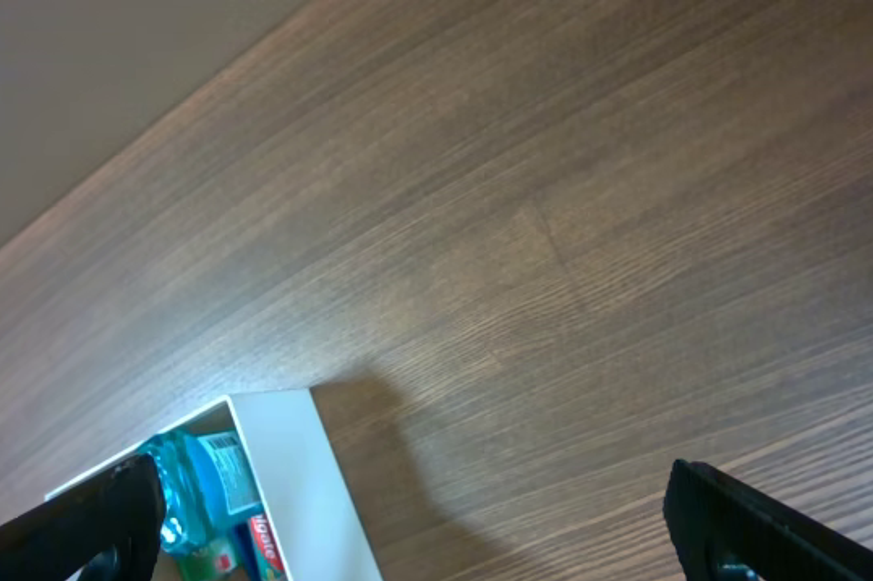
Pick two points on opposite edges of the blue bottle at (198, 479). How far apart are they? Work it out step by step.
Real size ≈ 7.0 cm
Edges: (186, 432), (214, 536)
Size in the image = √((214 - 186)² + (536 - 432)²) = 108 px
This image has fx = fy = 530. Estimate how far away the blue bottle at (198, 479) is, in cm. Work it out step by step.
Distance from the camera = focal length × real size / size in the image = 530 × 7.0 / 108 = 34.4 cm
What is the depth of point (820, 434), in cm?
32.0
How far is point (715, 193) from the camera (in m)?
0.357
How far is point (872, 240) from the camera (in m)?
0.324
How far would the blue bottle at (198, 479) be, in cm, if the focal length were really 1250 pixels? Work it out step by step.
Distance from the camera = focal length × real size / size in the image = 1250 × 7.0 / 108 = 81.0 cm
